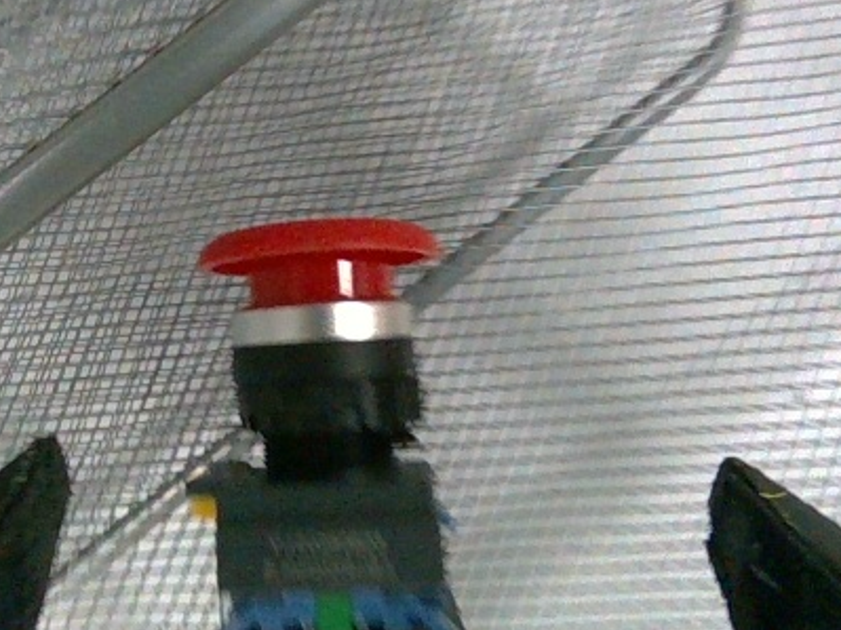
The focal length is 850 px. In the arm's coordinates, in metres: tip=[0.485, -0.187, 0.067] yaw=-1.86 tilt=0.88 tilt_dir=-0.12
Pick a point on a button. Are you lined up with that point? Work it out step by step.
Button: at (325, 454)
Going straight down, the gripper lands at: (370, 451)
Offset right in the picture ≈ -0.005 m
Offset up in the picture ≈ 0.000 m
Picture right, in the arm's axes = (cos(yaw), sin(yaw)) = (cos(-1.86), sin(-1.86)) = (-0.285, -0.958)
Picture up, in the arm's axes = (-sin(yaw), cos(yaw)) = (0.958, -0.285)
Move = offset right × picture right + offset up × picture up = -0.005 × (-0.285, -0.958) + 0.000 × (0.958, -0.285) = (0.001, 0.005) m
New position = tip + move = (0.485, -0.187) + (0.001, 0.005) = (0.486, -0.182) m
Length of the move = √(0.001² + 0.005²) = 0.005 m
Lined up (within 0.02 m)? 0.005 < 0.02, so yes
